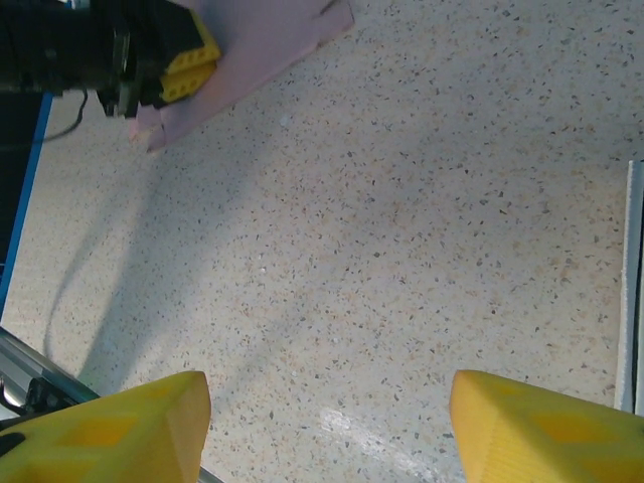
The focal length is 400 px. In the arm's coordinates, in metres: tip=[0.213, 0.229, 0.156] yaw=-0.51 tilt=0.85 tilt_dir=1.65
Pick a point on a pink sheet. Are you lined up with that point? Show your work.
Pink sheet: pixel (271, 41)
Going straight down, the gripper lands at: (472, 357)
Gap right in the image ≈ -0.141 m
Gap up in the image ≈ 0.257 m
Image right, in the arm's axes = (cos(yaw), sin(yaw)) = (cos(-0.51), sin(-0.51)) = (0.873, -0.488)
Image up, in the arm's axes = (-sin(yaw), cos(yaw)) = (0.488, 0.873)
Move = gap right · image right + gap up · image up = -0.141 · (0.873, -0.488) + 0.257 · (0.488, 0.873) = (0.002, 0.293) m
Target = tip + move = (0.213, 0.229) + (0.002, 0.293) = (0.215, 0.522) m
Distance to move = √(0.002² + 0.293²) = 0.293 m
Lined up (within 0.02 m)? 0.293 ≥ 0.02, so no
